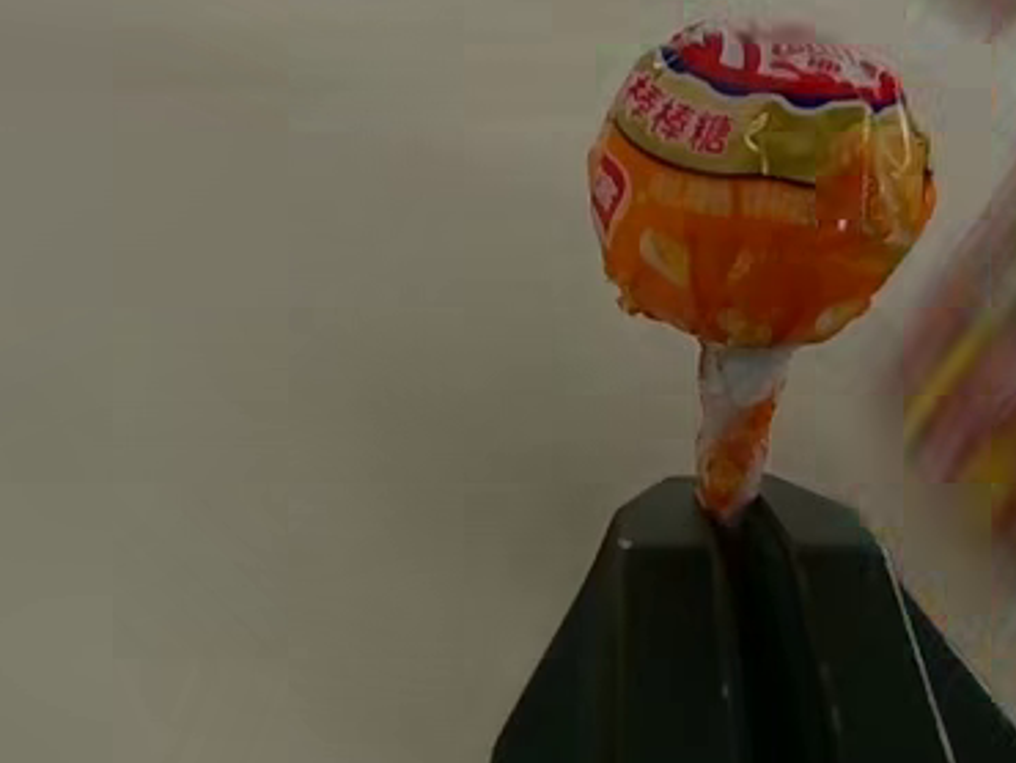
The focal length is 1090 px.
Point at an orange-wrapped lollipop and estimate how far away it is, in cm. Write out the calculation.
Position in the image: (756, 182)
Edge pixels: (592, 153), (852, 322)
Span in pixels = √((852 - 592)² + (322 - 153)²) = 310 px
True span ≈ 2.5 cm
Distance = focal length × true span / span in pixels = 1090 × 2.5 / 310 = 8.8 cm
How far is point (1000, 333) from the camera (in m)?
0.241
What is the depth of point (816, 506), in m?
0.089
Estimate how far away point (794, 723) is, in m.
0.068
